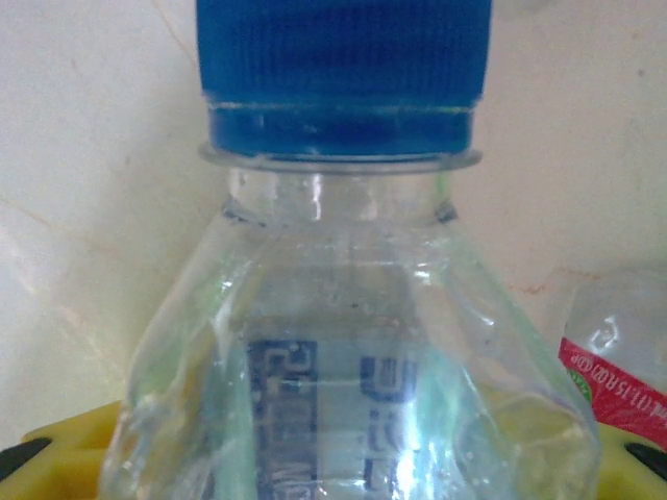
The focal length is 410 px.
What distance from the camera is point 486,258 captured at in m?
0.102

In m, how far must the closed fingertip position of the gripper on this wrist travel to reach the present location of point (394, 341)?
0.019

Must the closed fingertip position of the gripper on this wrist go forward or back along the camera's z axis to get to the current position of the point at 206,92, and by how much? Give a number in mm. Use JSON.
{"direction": "back", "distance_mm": 17}

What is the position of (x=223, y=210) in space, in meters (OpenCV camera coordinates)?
(-0.023, -0.008, 0.087)

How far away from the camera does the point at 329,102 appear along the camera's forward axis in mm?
79

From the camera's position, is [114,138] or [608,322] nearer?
[114,138]

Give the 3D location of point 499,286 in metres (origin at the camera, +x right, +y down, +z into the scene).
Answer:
(0.043, 0.010, 0.105)

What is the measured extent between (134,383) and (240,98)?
65mm

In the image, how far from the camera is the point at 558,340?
115 millimetres

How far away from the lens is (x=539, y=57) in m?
0.089

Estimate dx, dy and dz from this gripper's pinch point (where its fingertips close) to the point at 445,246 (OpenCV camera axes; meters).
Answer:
(0.026, -0.035, 0.005)

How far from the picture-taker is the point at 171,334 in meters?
0.089

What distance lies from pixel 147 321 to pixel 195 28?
2.35 inches

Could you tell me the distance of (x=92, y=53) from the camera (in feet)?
0.235

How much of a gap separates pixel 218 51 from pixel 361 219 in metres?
0.045

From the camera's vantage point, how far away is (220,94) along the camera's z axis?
7.7cm

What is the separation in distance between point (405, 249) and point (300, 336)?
3.2 centimetres

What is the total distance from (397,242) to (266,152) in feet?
0.121

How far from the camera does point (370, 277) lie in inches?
3.84

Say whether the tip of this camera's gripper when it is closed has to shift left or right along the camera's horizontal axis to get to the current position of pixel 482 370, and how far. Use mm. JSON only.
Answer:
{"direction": "right", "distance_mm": 38}

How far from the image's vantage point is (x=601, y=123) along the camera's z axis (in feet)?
0.318

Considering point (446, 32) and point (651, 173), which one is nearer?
point (446, 32)

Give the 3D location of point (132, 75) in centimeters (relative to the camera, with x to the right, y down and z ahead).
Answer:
(-3.6, -3.2, 7.4)

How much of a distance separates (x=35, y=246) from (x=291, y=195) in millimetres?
51
